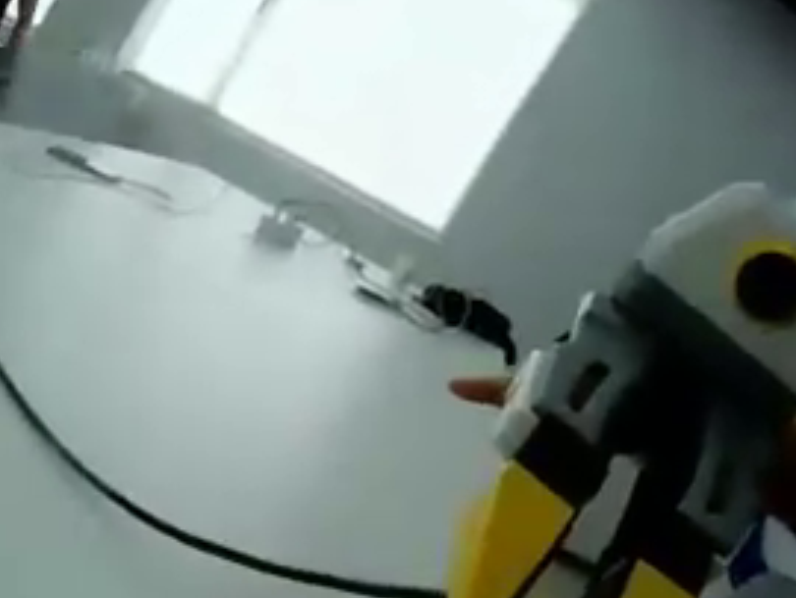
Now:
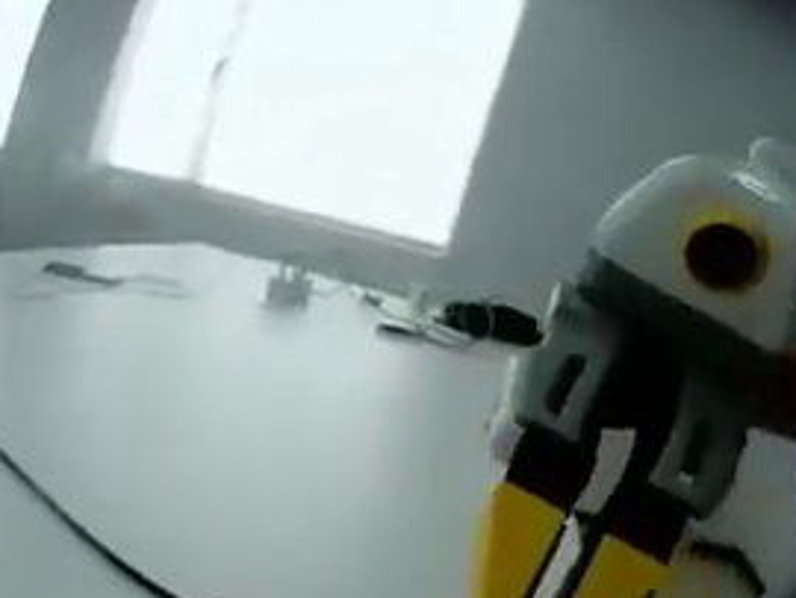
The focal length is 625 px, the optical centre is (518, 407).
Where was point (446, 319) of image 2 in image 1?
[424, 299]
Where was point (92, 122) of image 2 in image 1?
[130, 25]
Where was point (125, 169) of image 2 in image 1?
[148, 78]
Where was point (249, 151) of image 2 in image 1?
[273, 91]
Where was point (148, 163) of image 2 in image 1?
[173, 78]
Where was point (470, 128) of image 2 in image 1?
[493, 121]
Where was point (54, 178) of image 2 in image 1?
[79, 69]
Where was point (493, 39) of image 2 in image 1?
[539, 42]
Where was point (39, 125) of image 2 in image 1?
[79, 15]
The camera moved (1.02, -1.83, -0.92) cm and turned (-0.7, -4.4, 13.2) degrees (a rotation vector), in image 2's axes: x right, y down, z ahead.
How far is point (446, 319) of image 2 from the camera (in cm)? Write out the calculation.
Match in image 1: (424, 299)
Lens distortion: small
Corrected for the turn = (424, 299) rotated by (0.7, 4.4, -13.2) degrees = (449, 311)
Parallax in y = 311 - 319 = -8 px, too small to triangulate
Estimated depth: about 158.5 cm
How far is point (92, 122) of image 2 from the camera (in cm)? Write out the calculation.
Match in image 1: (130, 25)
Lens distortion: too large to triangulate
Estimated depth: about 208.3 cm
